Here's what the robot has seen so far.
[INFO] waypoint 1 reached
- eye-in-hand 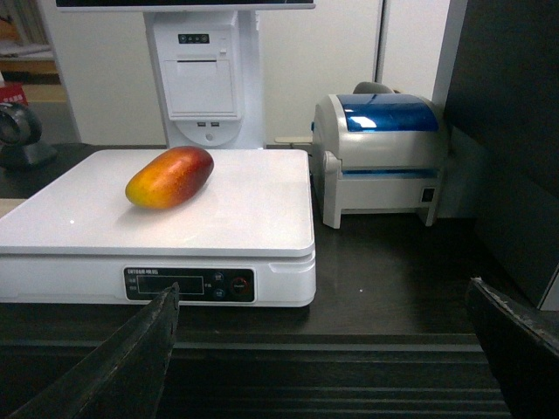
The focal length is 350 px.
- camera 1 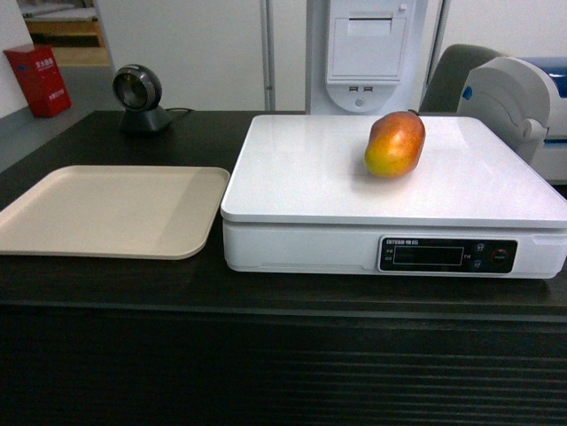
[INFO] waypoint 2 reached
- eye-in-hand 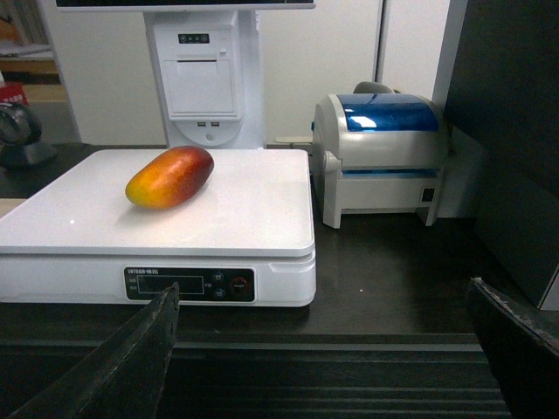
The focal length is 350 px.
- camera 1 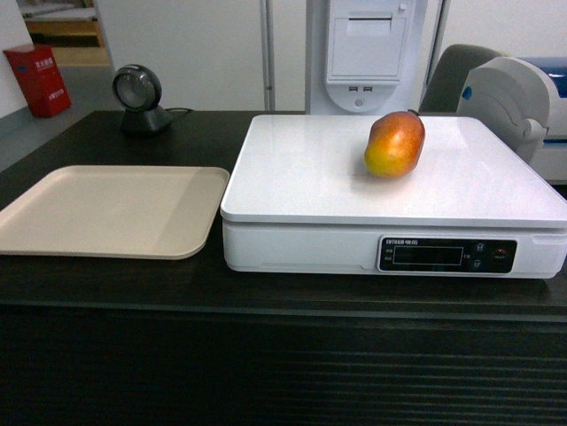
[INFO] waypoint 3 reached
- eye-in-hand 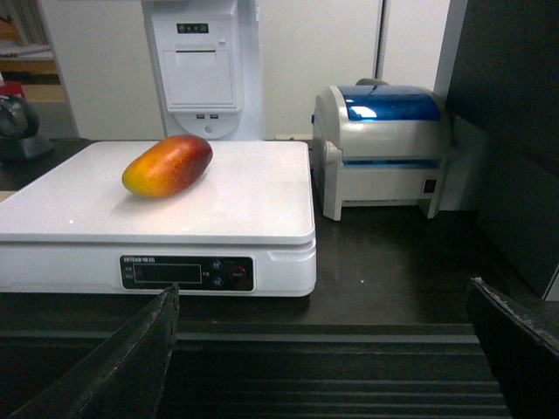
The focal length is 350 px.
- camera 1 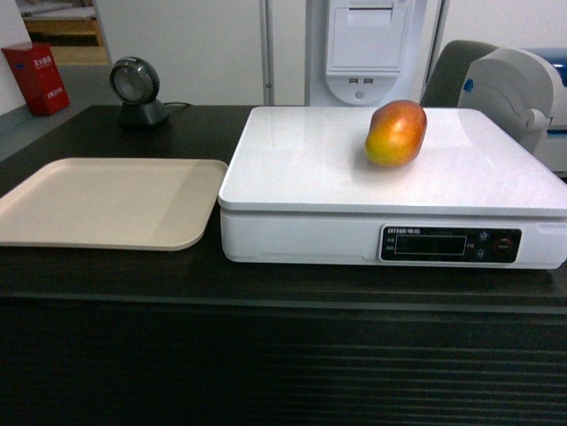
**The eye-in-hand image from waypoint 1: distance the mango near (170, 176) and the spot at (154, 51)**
11.7 inches

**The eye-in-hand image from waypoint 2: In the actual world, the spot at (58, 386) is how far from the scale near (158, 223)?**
13.0 inches

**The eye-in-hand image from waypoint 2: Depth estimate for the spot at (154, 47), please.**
22.0 inches

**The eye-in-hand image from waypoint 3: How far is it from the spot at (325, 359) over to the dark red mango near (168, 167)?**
10.6 inches

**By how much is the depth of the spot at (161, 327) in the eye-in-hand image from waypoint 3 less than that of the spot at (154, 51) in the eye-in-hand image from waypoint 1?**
18.7 inches

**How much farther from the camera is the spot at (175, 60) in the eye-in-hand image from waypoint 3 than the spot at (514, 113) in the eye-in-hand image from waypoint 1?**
8.8 inches

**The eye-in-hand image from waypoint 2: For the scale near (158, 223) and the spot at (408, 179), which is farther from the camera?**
The spot at (408, 179)

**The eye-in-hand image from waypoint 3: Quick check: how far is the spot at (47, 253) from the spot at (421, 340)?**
15.4 inches

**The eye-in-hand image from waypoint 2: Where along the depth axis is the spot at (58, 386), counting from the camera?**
2.6 inches

